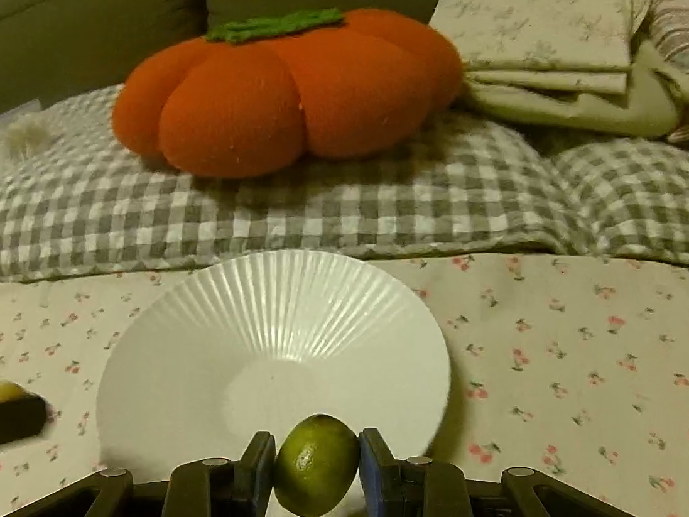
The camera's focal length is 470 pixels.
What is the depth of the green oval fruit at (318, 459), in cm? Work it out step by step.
Actual size ≈ 3.1 cm
Edges: (292, 512), (338, 420)
Size in pixels = √((338 − 292)² + (512 − 420)²) = 103 px
Distance from the camera = focal length × actual size ÷ size in pixels = 470 × 3.1 ÷ 103 = 14.1 cm
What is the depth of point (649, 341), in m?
0.287
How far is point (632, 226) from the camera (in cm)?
34.1
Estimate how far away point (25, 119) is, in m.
0.546
